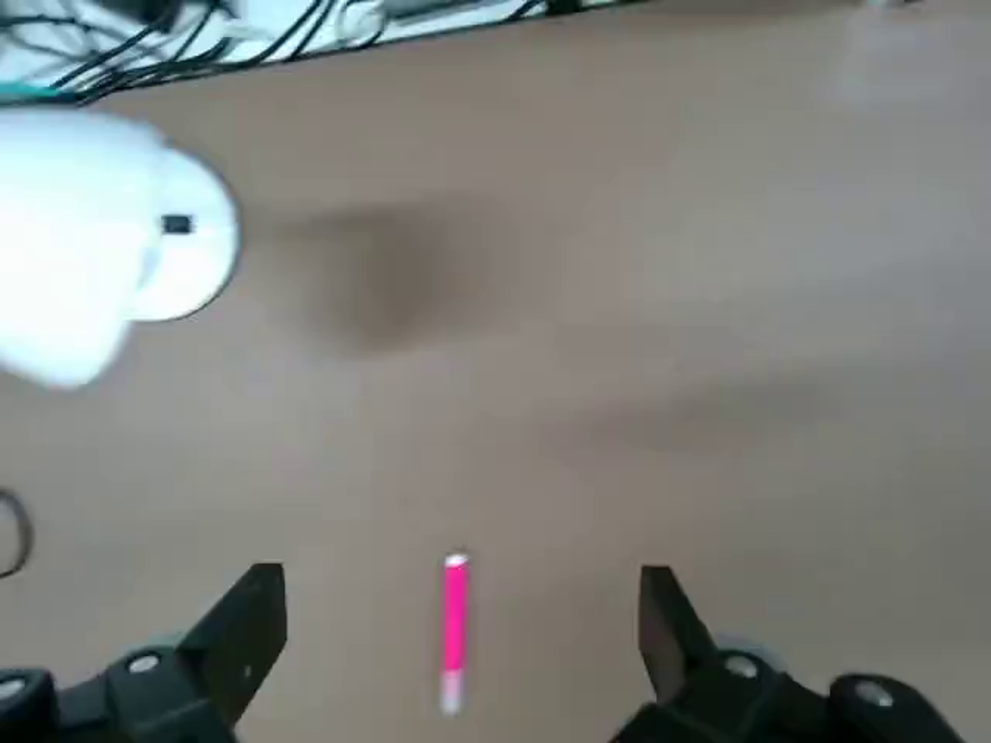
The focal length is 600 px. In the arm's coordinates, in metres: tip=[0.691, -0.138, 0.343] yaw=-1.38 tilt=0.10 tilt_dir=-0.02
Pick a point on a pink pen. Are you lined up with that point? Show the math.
Pink pen: pixel (454, 627)
Spot straight below the gripper: (486, 431)
Gap right in the image ≈ -0.028 m
Gap up in the image ≈ -0.164 m
Image right, in the arm's axes = (cos(yaw), sin(yaw)) = (cos(-1.38), sin(-1.38)) = (0.190, -0.982)
Image up, in the arm's axes = (-sin(yaw), cos(yaw)) = (0.982, 0.190)
Move = gap right × image right + gap up × image up = -0.028 × (0.190, -0.982) + (-0.164) × (0.982, 0.190) = (-0.166, -0.004) m
Target = tip + move = (0.691, -0.138) + (-0.166, -0.004) = (0.525, -0.142) m
Distance to move = √((-0.166)² + (-0.004)²) = 0.166 m
Lined up (within 0.02 m)? 0.166 ≥ 0.02, so no
